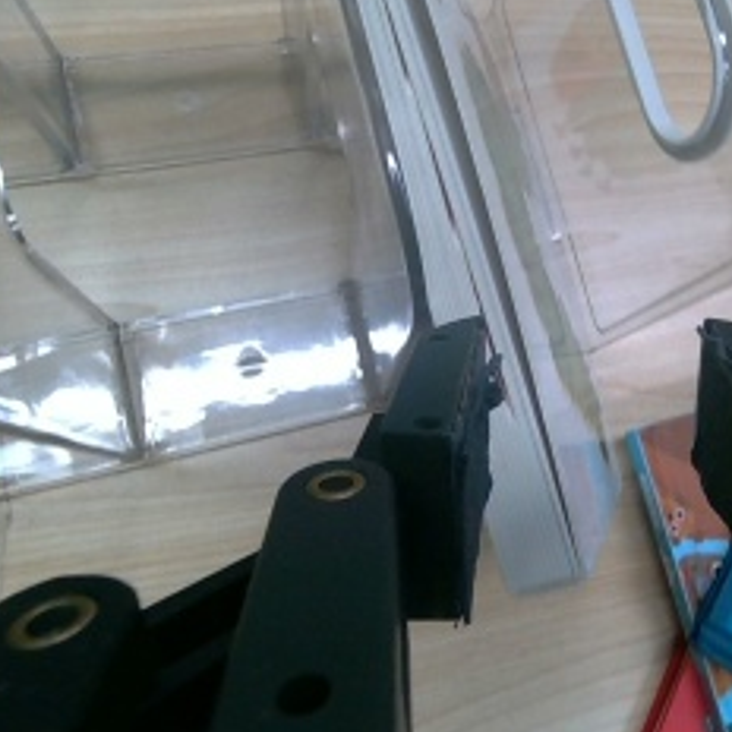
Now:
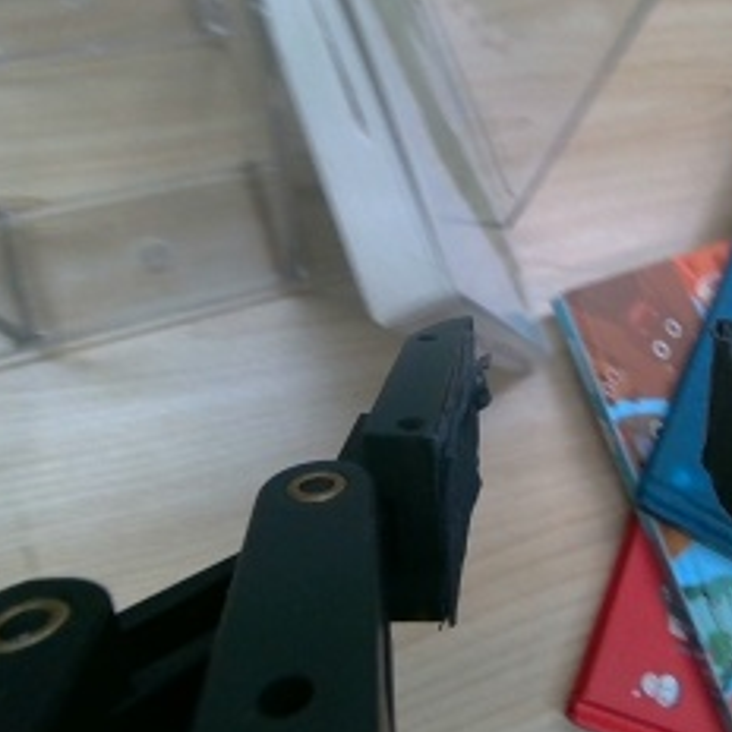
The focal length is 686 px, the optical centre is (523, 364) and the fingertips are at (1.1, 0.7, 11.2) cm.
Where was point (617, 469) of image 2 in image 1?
[674, 604]
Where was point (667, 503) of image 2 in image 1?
[722, 649]
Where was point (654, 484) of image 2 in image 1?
[711, 629]
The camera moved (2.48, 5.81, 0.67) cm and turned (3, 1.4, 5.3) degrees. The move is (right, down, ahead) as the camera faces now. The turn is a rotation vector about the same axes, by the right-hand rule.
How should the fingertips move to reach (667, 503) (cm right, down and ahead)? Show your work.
In image 1: (722, 649)
Lens distortion: small
Without the rotation = (722, 649) rotated by (-3, -1.4, -5.3) degrees = (736, 670)
Shift in y = 670 - 503 = 167 px
Pixels from centre = 670 - 364 = 306 px
Depth = (focal length * move down - pixels from centre * move ahead) / shift = (686 * 5.81 - 306 * 0.67) / 167 = (3985.66 - 205.02) / 167 = 3780.64 / 167 = 22.6 cm
Right of the camera = (x - centre x) * depth / focal length = (667 - 523) * 22.6 / 686 = 4.7 cm
Down from the camera = (y - centre y) * depth / focal length = (503 - 364) * 22.6 / 686 = 4.6 cm
Offset = (right, down, depth) - fingertips = (4.7, 4.6, 22.6) - (1.1, 0.7, 11.2) = (3.6, 3.9, 11.4) cm
Would closing now pinch that exact spot? no
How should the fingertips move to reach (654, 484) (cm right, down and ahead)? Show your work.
In image 1: (711, 629)
Lens distortion: small
Without the rotation = (711, 629) rotated by (-3, -1.4, -5.3) degrees = (723, 651)
Shift in y = 651 - 484 = 167 px
Pixels from centre = 651 - 364 = 287 px
Depth = (focal length * move down - pixels from centre * move ahead) / shift = (686 * 5.81 - 287 * 0.67) / 167 = (3985.66 - 192.29) / 167 = 3793.37 / 167 = 22.7 cm
Right of the camera = (x - centre x) * depth / focal length = (654 - 523) * 22.7 / 686 = 4.3 cm
Down from the camera = (y - centre y) * depth / focal length = (484 - 364) * 22.7 / 686 = 4.0 cm
Offset = (right, down, depth) - fingertips = (4.3, 4.0, 22.7) - (1.1, 0.7, 11.2) = (3.2, 3.3, 11.5) cm
Would closing now pinch that exact spot? no
